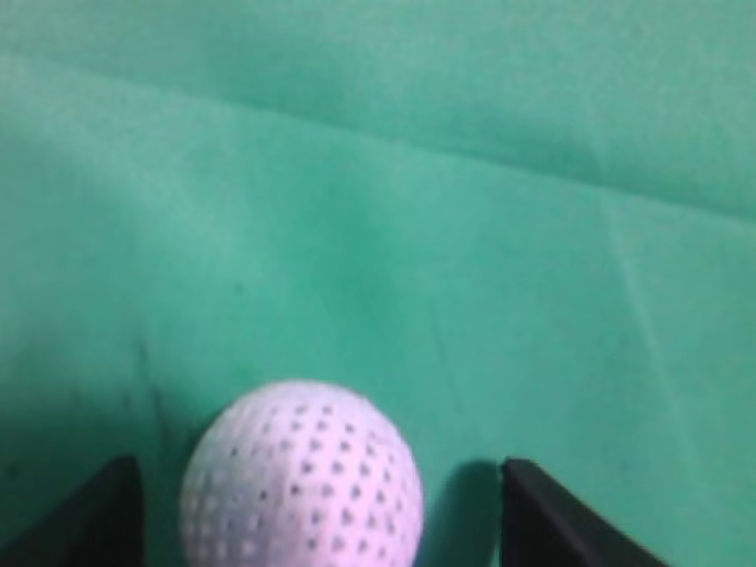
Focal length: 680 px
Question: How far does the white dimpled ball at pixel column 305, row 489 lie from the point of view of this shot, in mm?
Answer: It's 103 millimeters away.

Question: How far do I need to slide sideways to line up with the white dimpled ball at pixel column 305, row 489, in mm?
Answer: Approximately 2 millimeters to the left.

